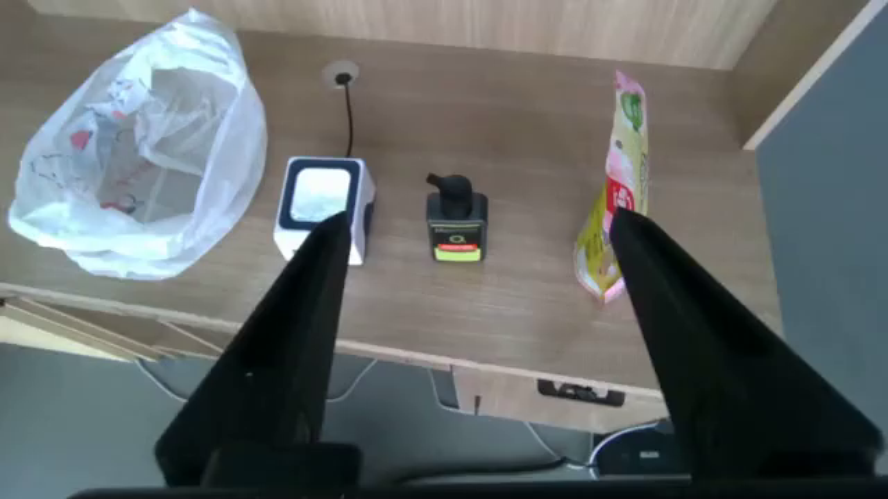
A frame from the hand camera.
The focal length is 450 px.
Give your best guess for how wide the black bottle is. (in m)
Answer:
0.061
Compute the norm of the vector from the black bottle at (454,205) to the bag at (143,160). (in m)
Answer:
0.457
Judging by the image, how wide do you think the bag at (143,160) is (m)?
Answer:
0.302
